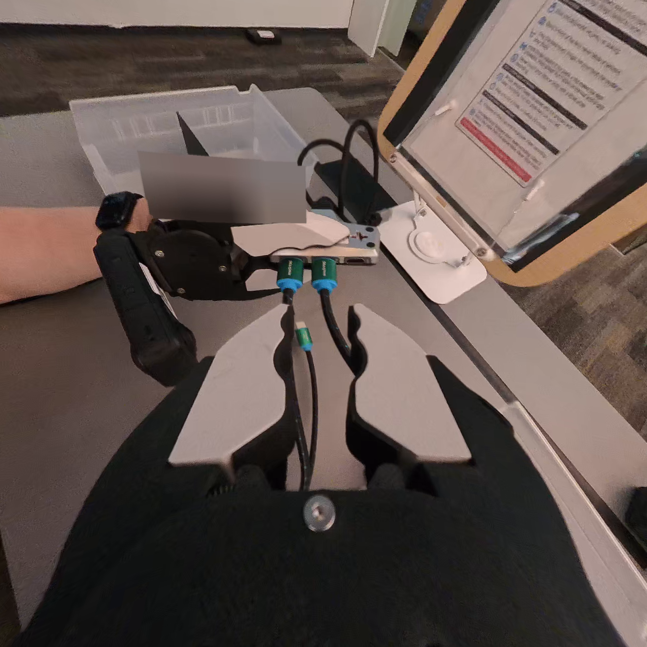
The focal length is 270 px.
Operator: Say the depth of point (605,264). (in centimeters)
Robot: 190.3
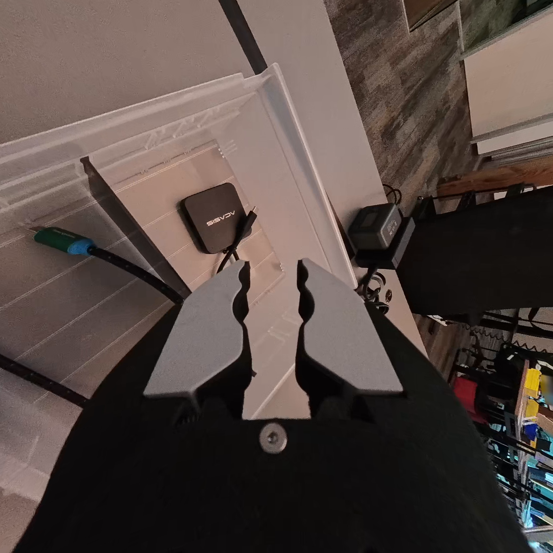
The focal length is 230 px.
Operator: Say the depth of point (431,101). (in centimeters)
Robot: 220.7
